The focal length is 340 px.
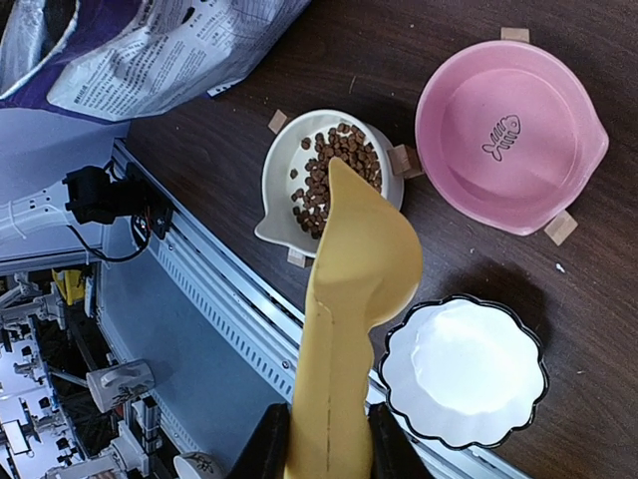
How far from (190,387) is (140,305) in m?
0.209

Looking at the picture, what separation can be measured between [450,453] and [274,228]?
0.952 feet

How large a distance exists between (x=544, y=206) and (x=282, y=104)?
286 mm

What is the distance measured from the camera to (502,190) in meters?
0.221

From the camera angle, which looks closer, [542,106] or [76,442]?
[542,106]

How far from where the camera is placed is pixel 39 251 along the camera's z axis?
1.946 ft

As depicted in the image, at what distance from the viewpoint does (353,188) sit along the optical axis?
0.149 m

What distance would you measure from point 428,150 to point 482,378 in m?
0.196

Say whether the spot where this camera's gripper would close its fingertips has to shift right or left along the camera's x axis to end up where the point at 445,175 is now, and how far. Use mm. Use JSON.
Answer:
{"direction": "right", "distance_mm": 85}

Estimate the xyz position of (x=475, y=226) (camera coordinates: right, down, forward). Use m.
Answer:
(0.123, -0.009, 0.259)

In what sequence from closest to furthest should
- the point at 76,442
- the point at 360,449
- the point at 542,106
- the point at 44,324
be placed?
1. the point at 360,449
2. the point at 542,106
3. the point at 76,442
4. the point at 44,324

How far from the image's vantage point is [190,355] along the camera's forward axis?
1.721ft

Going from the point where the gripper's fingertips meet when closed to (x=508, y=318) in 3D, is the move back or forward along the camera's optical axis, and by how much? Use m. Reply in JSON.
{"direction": "forward", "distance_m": 0.119}

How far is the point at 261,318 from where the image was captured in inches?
16.19

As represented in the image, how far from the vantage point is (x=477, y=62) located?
0.663 feet

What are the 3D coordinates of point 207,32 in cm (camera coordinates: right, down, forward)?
(-9.2, -16.2, 22.4)

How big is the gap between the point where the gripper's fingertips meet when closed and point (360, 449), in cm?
2.2

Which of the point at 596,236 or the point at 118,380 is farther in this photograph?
the point at 118,380

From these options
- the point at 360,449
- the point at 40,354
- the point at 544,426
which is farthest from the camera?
the point at 40,354

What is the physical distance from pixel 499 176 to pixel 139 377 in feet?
2.420

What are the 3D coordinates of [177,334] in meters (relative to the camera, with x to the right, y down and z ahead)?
(-0.257, 0.171, 0.542)

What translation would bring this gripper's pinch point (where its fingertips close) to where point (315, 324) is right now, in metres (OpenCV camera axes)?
(-0.004, -0.027, 0.012)

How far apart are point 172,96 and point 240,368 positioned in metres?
0.363

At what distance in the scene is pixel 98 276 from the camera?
0.786 m

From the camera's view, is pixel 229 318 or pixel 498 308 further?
pixel 229 318

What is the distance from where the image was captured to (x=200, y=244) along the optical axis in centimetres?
47.0

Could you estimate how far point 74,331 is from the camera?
125.87 inches
